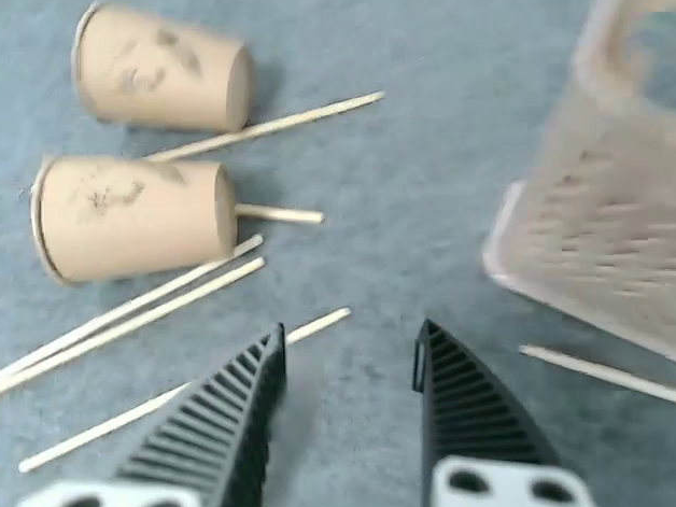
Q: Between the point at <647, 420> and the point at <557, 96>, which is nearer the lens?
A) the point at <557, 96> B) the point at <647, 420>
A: B)
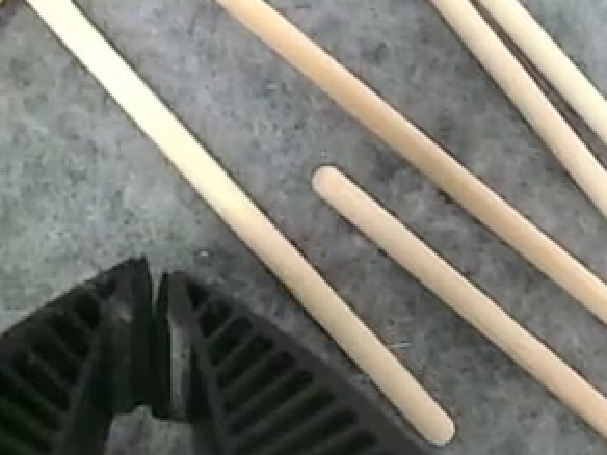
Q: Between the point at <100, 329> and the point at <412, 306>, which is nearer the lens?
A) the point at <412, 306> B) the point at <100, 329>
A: B)
